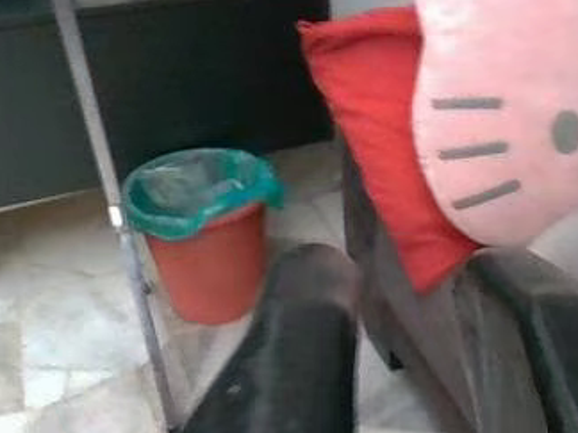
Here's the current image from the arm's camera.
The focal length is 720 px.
small red bin position in the image: [200, 230]
the surface at [553, 127] vs the surface at [131, 366] farther: the surface at [131, 366]
